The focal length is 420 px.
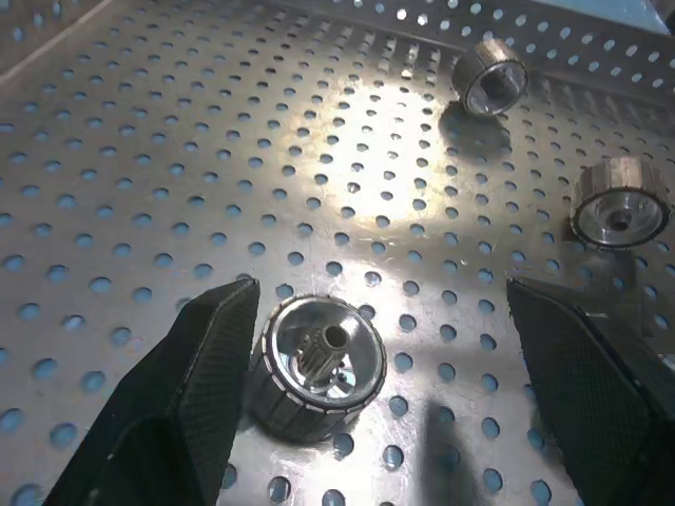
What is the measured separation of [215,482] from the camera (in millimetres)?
72

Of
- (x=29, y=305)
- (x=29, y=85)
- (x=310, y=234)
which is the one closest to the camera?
(x=29, y=305)

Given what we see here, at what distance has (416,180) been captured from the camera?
0.191 metres

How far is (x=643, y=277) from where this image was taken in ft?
0.570

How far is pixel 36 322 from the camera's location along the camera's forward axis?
0.124m

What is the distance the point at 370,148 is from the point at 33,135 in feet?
0.478

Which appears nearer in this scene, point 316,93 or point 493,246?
point 493,246

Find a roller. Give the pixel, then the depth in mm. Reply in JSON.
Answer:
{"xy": [315, 367], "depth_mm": 105}

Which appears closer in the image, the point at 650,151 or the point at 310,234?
the point at 310,234

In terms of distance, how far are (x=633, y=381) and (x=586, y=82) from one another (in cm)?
28.4

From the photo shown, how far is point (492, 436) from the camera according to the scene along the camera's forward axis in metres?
0.124

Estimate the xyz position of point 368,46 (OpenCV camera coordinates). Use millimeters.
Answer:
(21, -133, 258)

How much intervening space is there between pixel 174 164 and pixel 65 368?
90 mm

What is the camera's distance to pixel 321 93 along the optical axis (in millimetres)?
220

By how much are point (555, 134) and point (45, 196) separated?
253mm

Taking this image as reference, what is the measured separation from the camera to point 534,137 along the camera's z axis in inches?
8.90

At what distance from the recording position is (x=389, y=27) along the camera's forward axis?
27.5 cm

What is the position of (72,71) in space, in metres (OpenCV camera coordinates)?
(-0.128, -0.091, 0.198)
